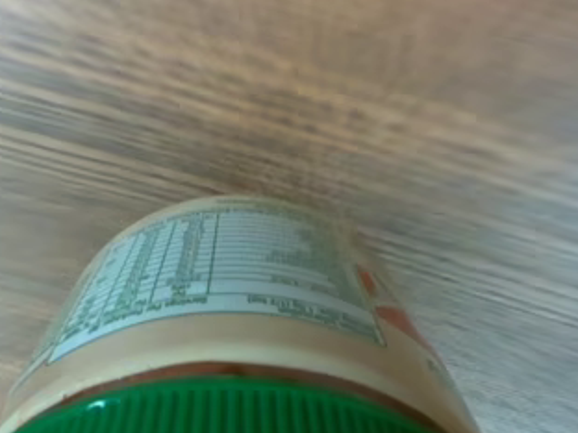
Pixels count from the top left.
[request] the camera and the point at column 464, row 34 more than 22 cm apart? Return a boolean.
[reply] false
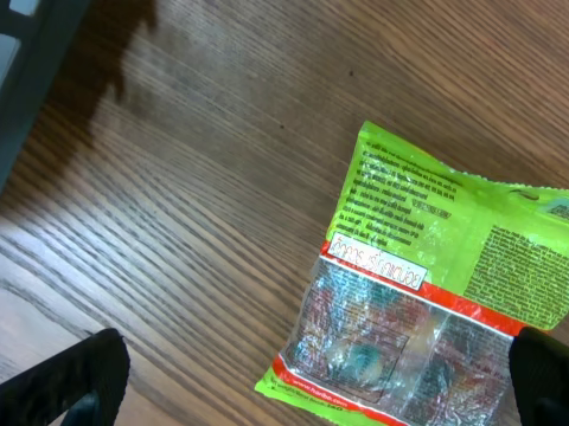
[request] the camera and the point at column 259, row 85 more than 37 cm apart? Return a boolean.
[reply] false
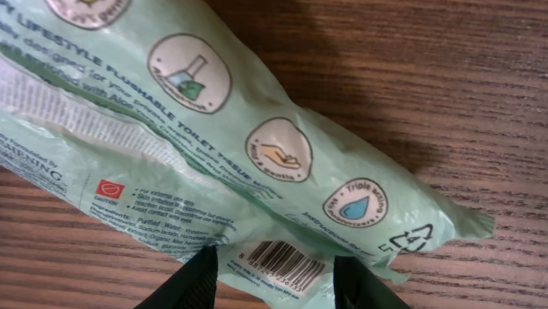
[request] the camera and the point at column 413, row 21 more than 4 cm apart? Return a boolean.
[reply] true
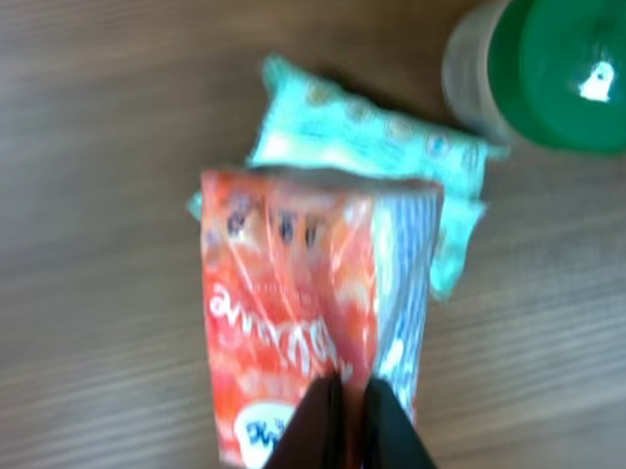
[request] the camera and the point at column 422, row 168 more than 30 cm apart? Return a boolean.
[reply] false
